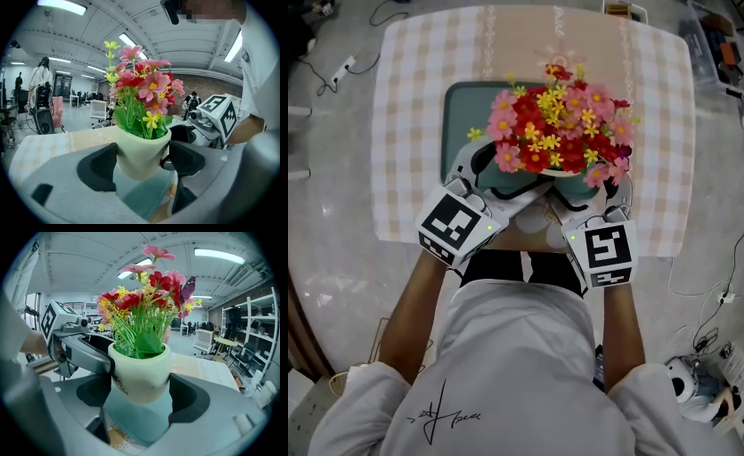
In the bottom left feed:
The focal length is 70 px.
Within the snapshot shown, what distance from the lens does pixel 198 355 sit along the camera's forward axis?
1.577 meters

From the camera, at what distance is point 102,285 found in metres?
2.225

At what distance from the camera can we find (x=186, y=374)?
9.28 inches

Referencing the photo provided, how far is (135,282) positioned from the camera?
8.045 feet

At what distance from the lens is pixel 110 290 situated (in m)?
2.861

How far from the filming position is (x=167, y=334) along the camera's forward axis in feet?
6.442

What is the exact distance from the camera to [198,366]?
0.891 ft

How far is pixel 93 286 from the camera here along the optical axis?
201.5 cm

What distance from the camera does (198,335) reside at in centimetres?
139.3

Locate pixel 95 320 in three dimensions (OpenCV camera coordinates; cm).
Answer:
(-168.5, -77.5, 215.3)
